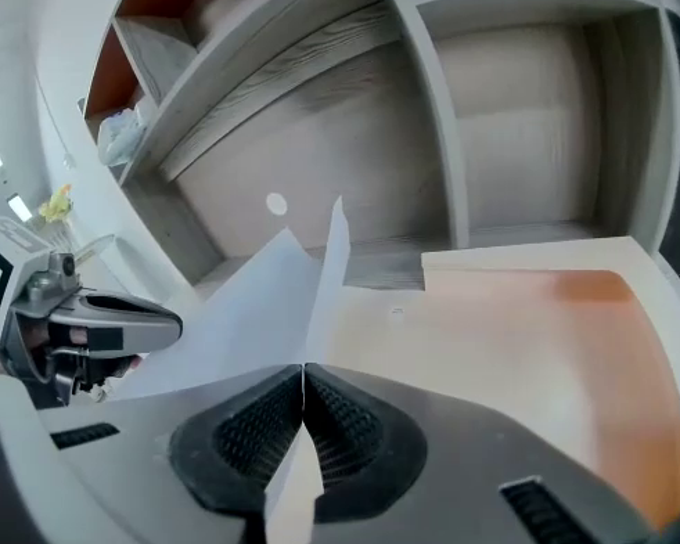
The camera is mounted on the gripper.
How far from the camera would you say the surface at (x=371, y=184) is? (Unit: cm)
31.6 cm
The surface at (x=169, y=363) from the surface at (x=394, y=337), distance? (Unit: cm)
21.5 cm
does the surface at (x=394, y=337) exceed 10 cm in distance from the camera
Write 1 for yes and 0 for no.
1
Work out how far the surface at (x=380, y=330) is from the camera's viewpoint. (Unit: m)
0.227 m
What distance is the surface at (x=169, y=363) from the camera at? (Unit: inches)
5.3 in
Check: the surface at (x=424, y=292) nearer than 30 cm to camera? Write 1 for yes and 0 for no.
1
